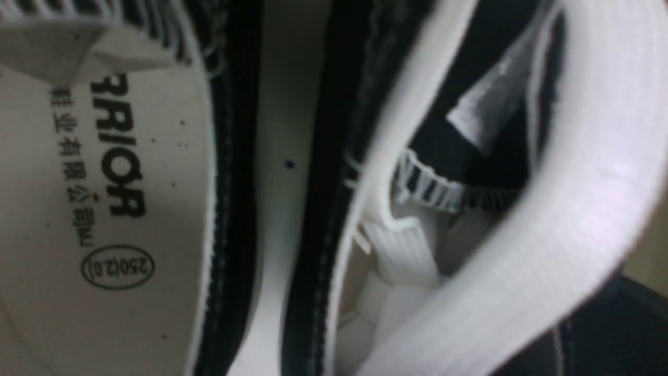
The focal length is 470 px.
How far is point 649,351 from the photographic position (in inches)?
3.64

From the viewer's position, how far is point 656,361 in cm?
9.1

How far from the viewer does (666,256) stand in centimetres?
14.8

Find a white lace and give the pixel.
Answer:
(548, 235)

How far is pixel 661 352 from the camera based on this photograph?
90mm
